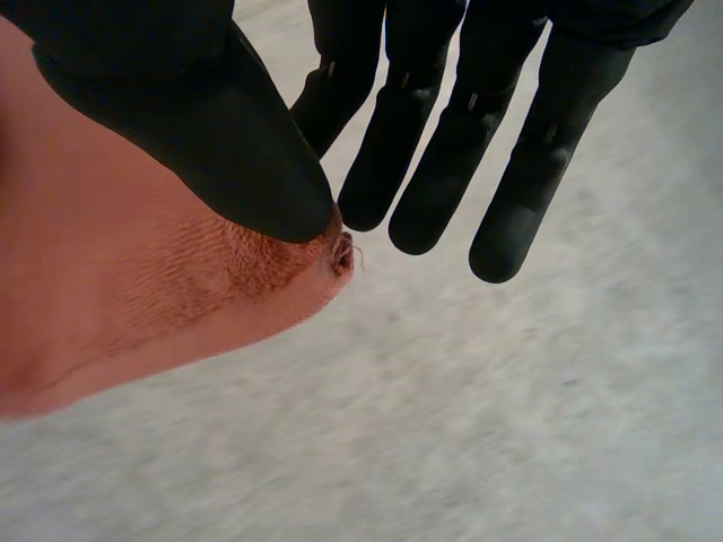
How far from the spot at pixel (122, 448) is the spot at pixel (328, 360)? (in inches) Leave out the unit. 10.0
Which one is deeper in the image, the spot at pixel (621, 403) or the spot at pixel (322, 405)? spot at pixel (621, 403)
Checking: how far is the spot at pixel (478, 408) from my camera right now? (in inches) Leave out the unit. 25.0
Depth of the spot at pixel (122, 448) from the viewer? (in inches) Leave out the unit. 19.5
